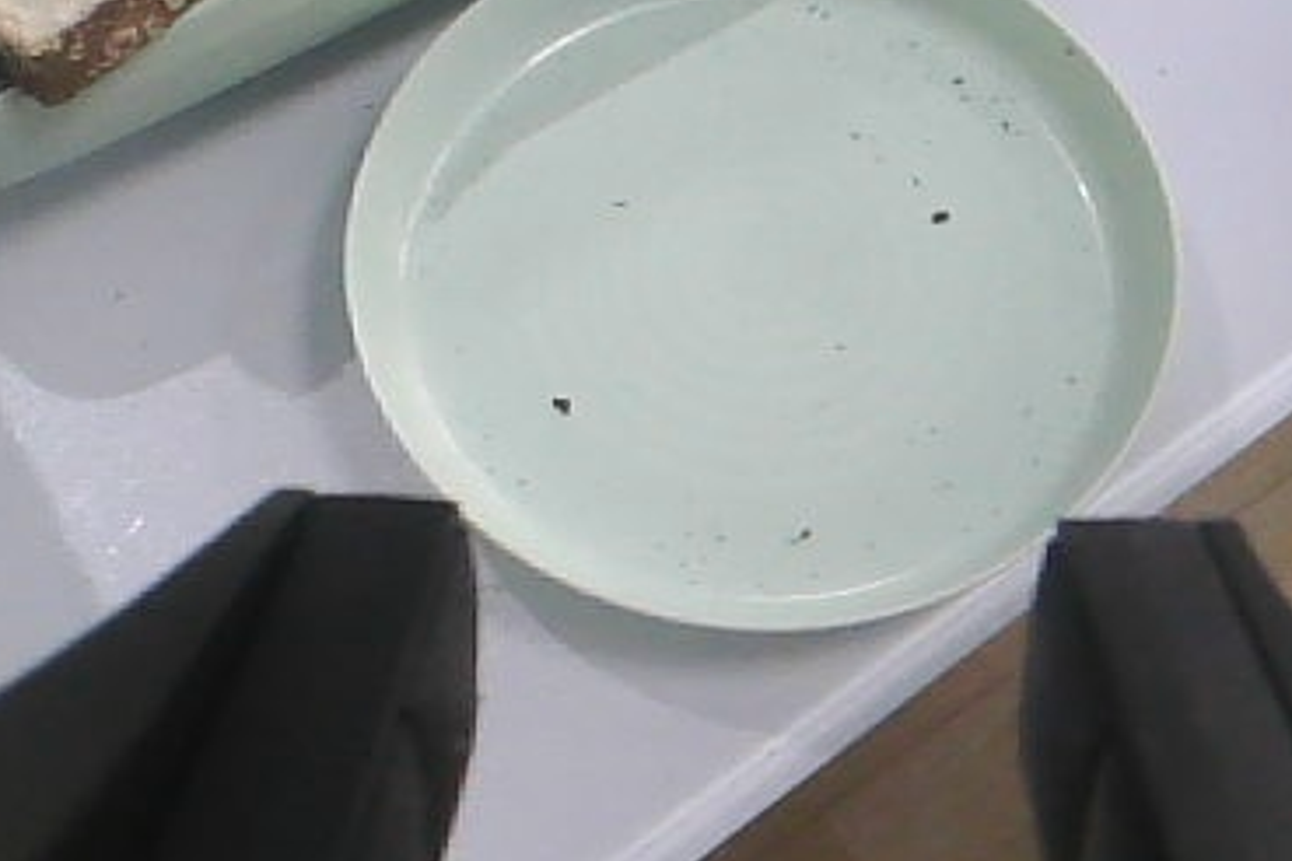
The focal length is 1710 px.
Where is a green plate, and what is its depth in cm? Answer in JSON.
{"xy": [758, 264], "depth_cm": 39.6}
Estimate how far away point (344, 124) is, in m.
0.42
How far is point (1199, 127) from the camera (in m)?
0.43
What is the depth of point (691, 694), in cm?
35.2
